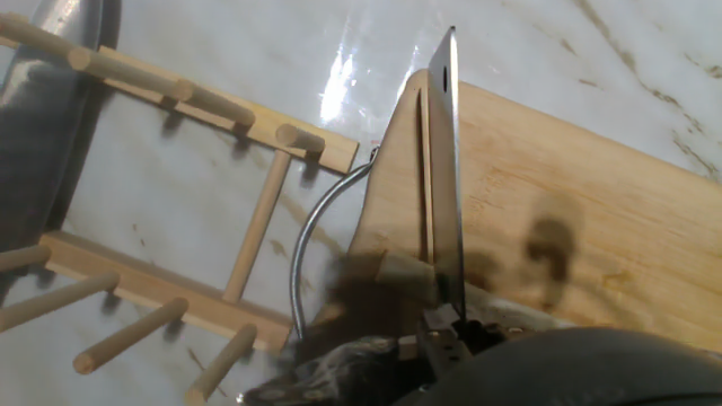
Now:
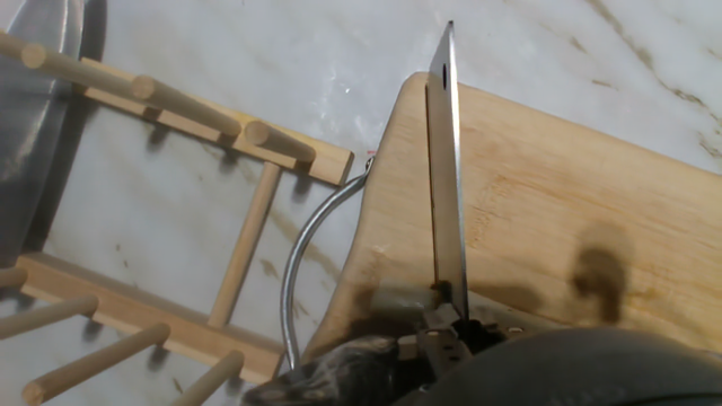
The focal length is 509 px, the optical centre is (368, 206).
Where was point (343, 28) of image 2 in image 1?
[351, 24]
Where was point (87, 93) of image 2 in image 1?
[105, 80]
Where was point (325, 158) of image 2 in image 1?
[334, 148]
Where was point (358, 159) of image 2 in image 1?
[363, 148]
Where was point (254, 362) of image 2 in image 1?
[265, 333]
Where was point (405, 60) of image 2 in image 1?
[409, 56]
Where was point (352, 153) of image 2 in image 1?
[358, 144]
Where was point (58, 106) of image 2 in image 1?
[78, 93]
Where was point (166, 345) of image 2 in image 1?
[183, 318]
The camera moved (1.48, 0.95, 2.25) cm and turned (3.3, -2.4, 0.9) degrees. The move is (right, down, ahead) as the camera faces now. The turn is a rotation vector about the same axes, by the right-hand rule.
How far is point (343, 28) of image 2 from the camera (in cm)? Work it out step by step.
Same point in image 1: (351, 24)
Lens distortion: small
Corrected for the turn = (351, 24) rotated by (-3.3, 2.4, -0.9) degrees = (370, 57)
Parallax in y = 57 - 28 = 29 px
Pixels from centre = 57 - 206 = -149 px
Depth = (focal length * move down - pixels from centre * move ahead) / parallax = (509 * 0.95 - (-149) * 2.25) / 29 = (483.55 - (-335.25)) / 29 = 818.8 / 29 = 28.2 cm
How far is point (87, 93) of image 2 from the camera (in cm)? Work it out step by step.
Same point in image 1: (105, 80)
Lens distortion: small
Corrected for the turn = (105, 80) rotated by (-3.3, 2.4, -0.9) degrees = (133, 117)
Parallax in x = 133 - 87 = 46 px
Pixels from centre = 133 - 368 = -235 px
Depth = (focal length * move right - pixels from centre * move ahead) / parallax = (509 * 1.48 - (-235) * 2.25) / 46 = (753.32 - (-528.75)) / 46 = 1282.07 / 46 = 27.9 cm
